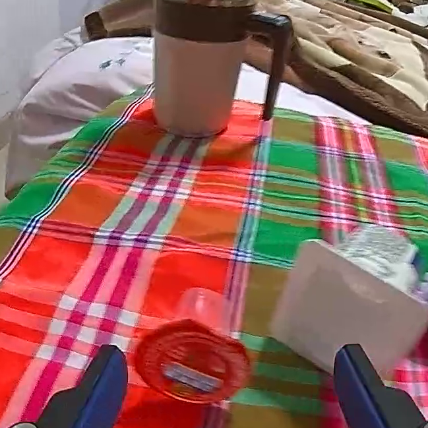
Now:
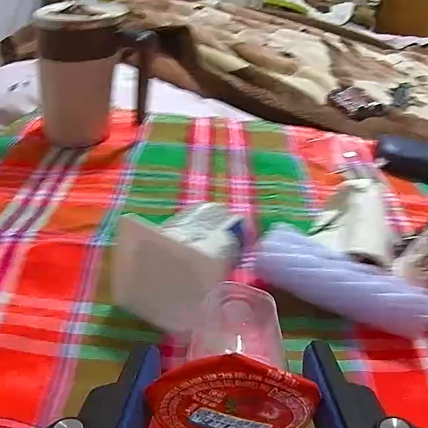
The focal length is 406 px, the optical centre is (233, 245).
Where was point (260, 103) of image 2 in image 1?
[369, 104]
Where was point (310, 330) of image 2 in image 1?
out of view
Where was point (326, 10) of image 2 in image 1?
[409, 10]
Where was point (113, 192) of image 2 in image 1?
[244, 194]
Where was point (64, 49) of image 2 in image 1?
[186, 26]
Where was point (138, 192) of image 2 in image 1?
[273, 198]
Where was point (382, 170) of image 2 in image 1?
out of view
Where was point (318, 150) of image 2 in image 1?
out of view
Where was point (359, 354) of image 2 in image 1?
out of view
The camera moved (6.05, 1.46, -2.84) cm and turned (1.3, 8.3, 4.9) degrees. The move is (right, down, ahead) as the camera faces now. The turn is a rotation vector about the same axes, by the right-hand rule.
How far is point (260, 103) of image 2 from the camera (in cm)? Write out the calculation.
Match in image 1: (369, 104)
Lens distortion: too large to triangulate
Estimated depth ≈ 62.0 cm
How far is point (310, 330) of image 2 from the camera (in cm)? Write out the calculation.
Match in image 1: out of view, so can't triangulate
Estimated depth ≈ 22.7 cm
